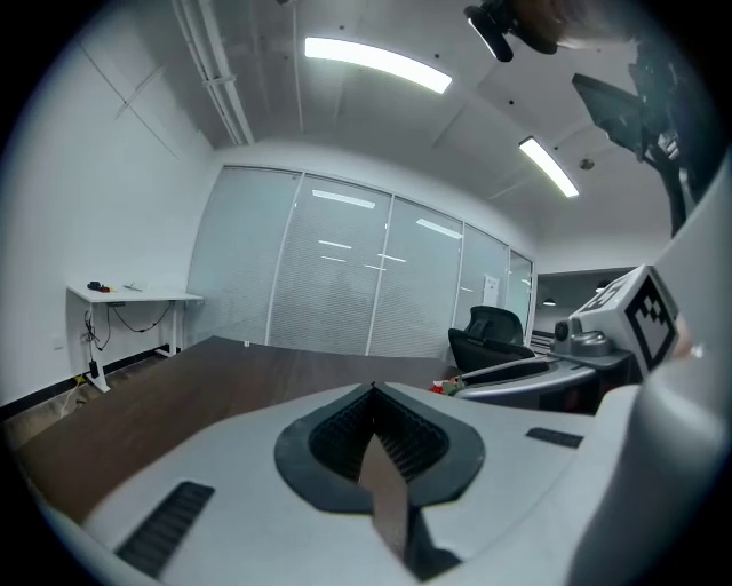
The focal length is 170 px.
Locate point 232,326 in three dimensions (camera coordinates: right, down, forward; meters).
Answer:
(-1.406, 0.342, 1.507)

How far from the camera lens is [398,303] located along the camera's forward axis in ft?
6.223

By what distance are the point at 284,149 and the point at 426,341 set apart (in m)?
2.921

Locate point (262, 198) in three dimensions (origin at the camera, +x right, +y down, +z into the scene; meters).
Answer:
(-1.150, -1.039, 1.566)

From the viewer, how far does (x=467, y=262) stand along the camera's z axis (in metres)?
2.125

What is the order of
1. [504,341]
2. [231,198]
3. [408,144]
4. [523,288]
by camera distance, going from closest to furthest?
[504,341] < [231,198] < [408,144] < [523,288]

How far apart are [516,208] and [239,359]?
4278 mm

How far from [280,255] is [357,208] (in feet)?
3.168

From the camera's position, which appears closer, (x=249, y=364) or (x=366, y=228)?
(x=249, y=364)

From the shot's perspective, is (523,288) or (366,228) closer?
(366,228)

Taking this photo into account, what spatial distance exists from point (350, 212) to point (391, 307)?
114.2 centimetres

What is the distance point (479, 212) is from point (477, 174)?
723 mm

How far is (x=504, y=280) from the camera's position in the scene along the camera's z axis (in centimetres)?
232.2

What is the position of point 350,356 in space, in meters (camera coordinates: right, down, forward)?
(-0.083, 0.297, 0.785)

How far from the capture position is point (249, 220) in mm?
1540

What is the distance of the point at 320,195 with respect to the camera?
1708 mm

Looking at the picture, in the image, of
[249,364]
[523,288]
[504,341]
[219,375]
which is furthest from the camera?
[523,288]

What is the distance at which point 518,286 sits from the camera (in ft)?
8.045

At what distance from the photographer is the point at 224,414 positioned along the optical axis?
0.787ft

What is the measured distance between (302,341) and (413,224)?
71.45 inches

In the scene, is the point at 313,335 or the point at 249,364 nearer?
the point at 249,364

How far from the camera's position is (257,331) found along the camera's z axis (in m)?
1.574

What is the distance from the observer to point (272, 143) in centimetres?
156.7
